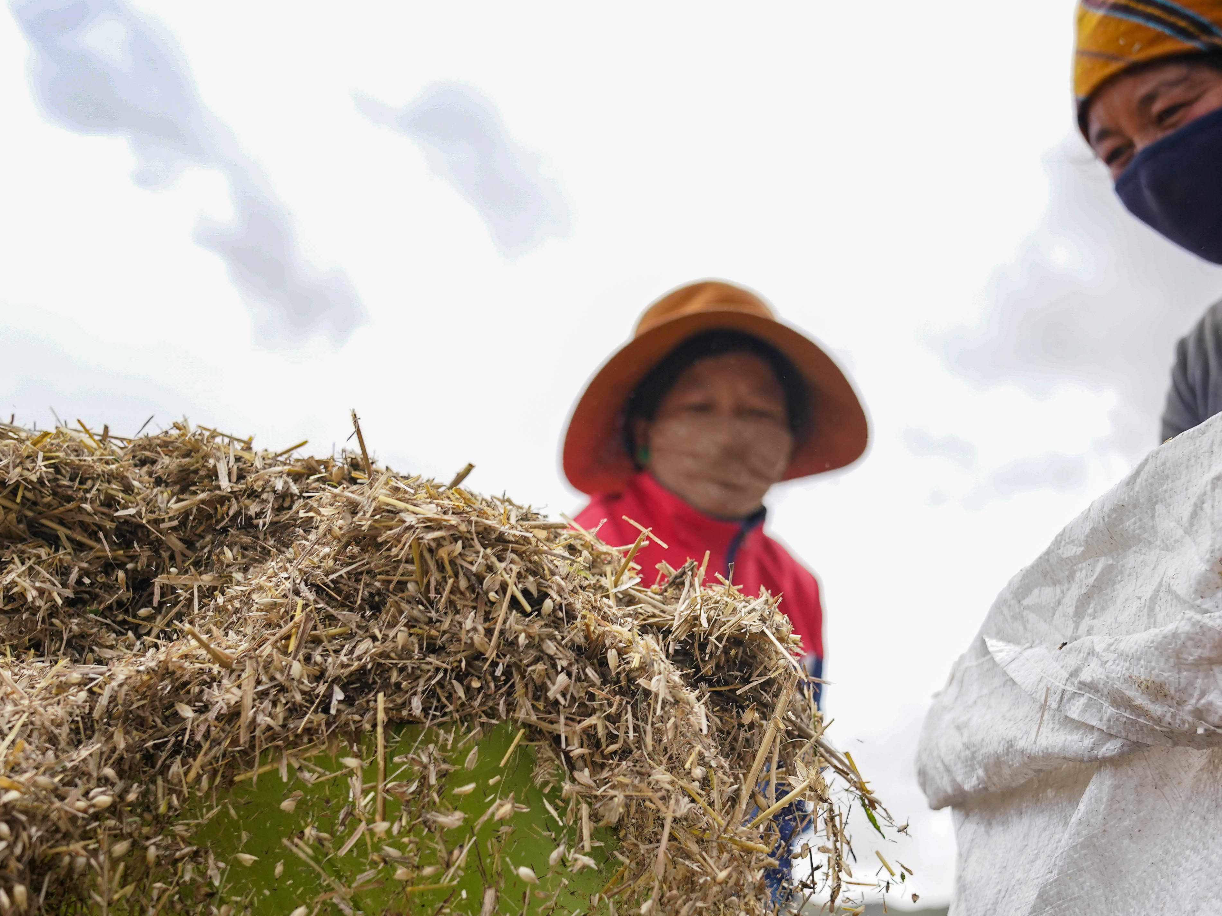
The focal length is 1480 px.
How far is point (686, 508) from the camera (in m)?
1.738
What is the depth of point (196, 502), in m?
0.941
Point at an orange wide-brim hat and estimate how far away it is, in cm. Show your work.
Location: (674, 327)
Edge pixels: (579, 399), (843, 375)
Apparent size = sqrt((843 - 579)^2 + (399 - 375)^2) = 265 px
Real size: about 32.9 cm
Depth = focal length * real size / apparent size = 1480 * 32.9 / 265 = 183.7 cm
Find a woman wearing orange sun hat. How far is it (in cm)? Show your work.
Location: (710, 445)
Edge pixels: (684, 286), (812, 676)
Apparent size = sqrt((812 - 684)^2 + (676 - 286)^2) = 410 px
Real size: about 49.9 cm
Depth = focal length * real size / apparent size = 1480 * 49.9 / 410 = 180.1 cm
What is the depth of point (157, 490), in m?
0.943
